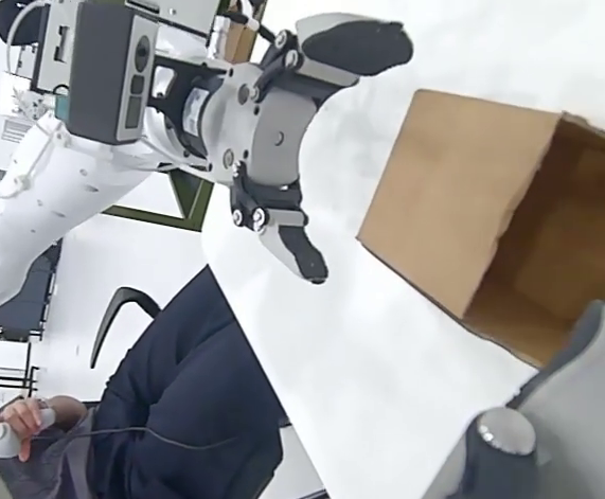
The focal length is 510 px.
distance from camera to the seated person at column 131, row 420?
82.7 centimeters
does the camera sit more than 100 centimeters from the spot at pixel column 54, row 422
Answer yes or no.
No
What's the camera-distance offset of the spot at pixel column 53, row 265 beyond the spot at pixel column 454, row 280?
479.7 centimeters
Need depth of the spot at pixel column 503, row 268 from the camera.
27.6 centimeters
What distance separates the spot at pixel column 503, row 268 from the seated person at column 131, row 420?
74.0 centimeters
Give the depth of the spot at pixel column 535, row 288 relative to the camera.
26.3 centimeters
